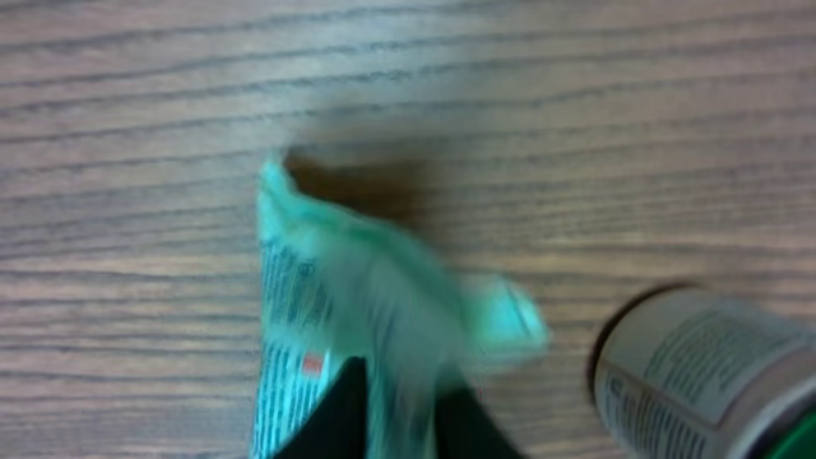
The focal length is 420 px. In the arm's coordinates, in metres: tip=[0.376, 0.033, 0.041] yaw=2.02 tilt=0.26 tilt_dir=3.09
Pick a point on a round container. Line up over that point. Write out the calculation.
Round container: pixel (704, 362)
Going straight down, the gripper lands at: (387, 303)
Offset right in the picture ≈ 0.086 m
Offset up in the picture ≈ -0.007 m
Picture right, in the arm's axes = (cos(yaw), sin(yaw)) = (cos(2.02), sin(2.02)) = (-0.434, 0.901)
Picture up, in the arm's axes = (-sin(yaw), cos(yaw)) = (-0.901, -0.434)
Move = offset right × picture right + offset up × picture up = 0.086 × (-0.434, 0.901) + (-0.007) × (-0.901, -0.434) = (-0.031, 0.081) m
Target = tip + move = (0.376, 0.033) + (-0.031, 0.081) = (0.345, 0.114) m
Distance to move = √((-0.031)² + 0.081²) = 0.087 m
Lined up before the move (within 0.02 m)? 0.087 ≥ 0.02, so no
